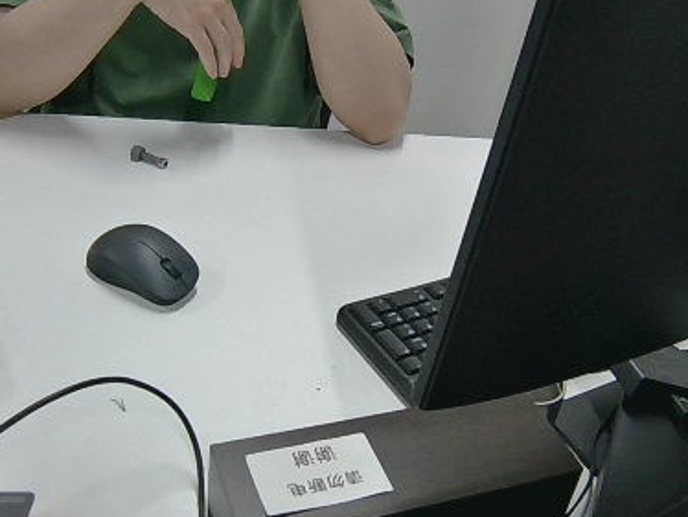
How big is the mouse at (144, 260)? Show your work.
Physical size ≈ 9.7 cm
Endpoints: (97, 240), (196, 284)
Apparent size = √((196 − 97)² + (284 − 240)²) = 108 px
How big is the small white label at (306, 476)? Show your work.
Physical size ≈ 7.8 cm
Endpoints: (255, 486), (378, 462)
Apparent size = √((378 − 255)² + (486 − 462)²) = 125 px
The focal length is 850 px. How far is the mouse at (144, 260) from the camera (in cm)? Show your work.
Depth = focal length × physical size / apparent size = 850 × 9.7 / 108 = 76.3 cm
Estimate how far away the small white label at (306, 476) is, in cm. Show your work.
Depth = focal length × physical size / apparent size = 850 × 7.8 / 125 = 53.0 cm
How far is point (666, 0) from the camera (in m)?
0.350
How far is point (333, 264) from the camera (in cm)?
81.7
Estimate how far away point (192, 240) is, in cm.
82.0
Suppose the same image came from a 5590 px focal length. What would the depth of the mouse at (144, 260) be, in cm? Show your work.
Depth = focal length × physical size / apparent size = 5590 × 9.7 / 108 = 502.1 cm
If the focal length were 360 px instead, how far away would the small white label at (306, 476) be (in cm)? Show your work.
Depth = focal length × physical size / apparent size = 360 × 7.8 / 125 = 22.5 cm
